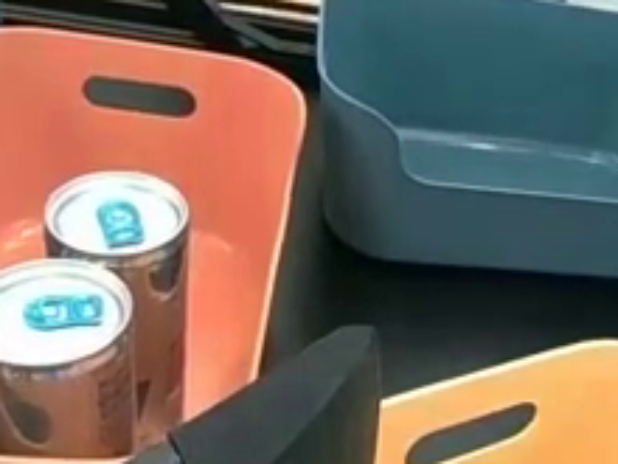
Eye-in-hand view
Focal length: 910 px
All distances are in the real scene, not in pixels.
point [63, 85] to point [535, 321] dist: 300 millimetres.
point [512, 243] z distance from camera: 559 millimetres.
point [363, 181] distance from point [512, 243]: 102 millimetres.
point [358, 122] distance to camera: 517 millimetres.
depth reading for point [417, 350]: 525 millimetres.
